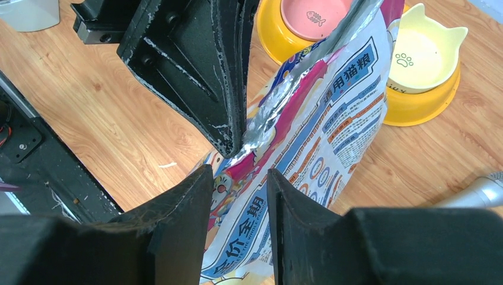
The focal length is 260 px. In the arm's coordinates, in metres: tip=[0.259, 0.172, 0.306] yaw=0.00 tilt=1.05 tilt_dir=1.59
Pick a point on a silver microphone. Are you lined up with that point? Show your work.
Silver microphone: pixel (481, 195)
Going straight down, the gripper lands at: (239, 172)
Gap right in the image: about 0.341 m
Gap up in the image: about -0.024 m
Image right, in the arm's axes = (cos(yaw), sin(yaw)) = (cos(0.00), sin(0.00)) = (1.000, 0.000)
Image up, in the arm's axes = (-sin(yaw), cos(yaw)) = (0.000, 1.000)
Move = gap right * image right + gap up * image up = 0.341 * (1.000, 0.000) + (-0.024) * (0.000, 1.000) = (0.341, -0.024) m
Target = tip + move = (0.259, 0.172) + (0.341, -0.024) = (0.600, 0.148) m
Length of the move = sqrt(0.341^2 + (-0.024)^2) = 0.342 m
Lined up (within 0.02 m)? 0.342 >= 0.02, so no
